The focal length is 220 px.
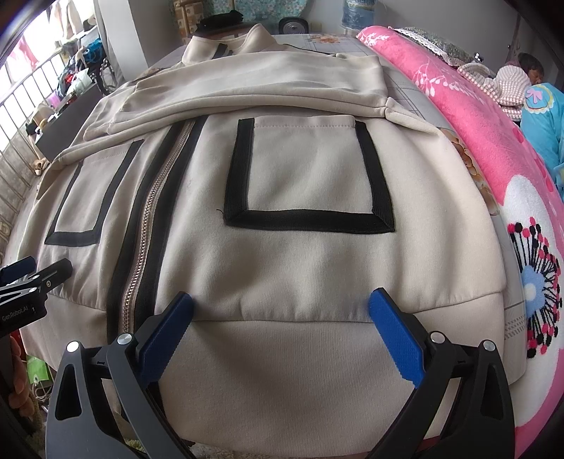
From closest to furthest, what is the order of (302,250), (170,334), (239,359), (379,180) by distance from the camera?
(170,334), (239,359), (302,250), (379,180)

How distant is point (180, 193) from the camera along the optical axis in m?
0.15

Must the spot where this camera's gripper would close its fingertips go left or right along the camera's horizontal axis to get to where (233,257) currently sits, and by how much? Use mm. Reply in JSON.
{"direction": "left", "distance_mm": 28}

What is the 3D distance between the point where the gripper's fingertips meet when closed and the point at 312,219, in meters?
0.05

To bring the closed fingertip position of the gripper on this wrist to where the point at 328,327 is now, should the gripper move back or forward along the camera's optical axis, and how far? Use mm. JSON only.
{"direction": "back", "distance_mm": 23}

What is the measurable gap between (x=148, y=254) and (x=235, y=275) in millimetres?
65

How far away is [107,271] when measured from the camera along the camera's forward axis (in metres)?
0.12

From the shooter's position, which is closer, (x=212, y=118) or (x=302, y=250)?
(x=302, y=250)

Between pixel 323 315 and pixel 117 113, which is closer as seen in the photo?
pixel 323 315

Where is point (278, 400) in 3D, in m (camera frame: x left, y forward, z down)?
(0.001, 0.090, 0.088)

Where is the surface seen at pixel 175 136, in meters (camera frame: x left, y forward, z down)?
(0.107, 0.187, -0.099)

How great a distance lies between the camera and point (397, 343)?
0.07m

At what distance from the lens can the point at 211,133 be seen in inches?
7.19

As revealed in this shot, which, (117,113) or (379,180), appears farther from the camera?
(117,113)

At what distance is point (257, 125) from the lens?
18.4 centimetres

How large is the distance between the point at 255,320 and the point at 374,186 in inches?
4.83

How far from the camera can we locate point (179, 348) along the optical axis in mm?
106

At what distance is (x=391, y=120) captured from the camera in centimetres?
17.4

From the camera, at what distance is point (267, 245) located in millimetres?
129

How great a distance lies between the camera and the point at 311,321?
0.354ft

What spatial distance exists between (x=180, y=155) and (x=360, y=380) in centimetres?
21.9

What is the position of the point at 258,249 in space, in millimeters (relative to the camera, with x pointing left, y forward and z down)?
(12, 127, 9)

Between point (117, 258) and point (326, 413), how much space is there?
170 mm

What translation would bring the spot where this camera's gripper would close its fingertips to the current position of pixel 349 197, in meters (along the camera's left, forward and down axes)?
(-0.047, 0.016, -0.061)

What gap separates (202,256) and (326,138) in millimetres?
140

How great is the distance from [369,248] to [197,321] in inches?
4.37

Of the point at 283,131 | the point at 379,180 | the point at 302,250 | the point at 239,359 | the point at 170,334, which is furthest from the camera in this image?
the point at 283,131
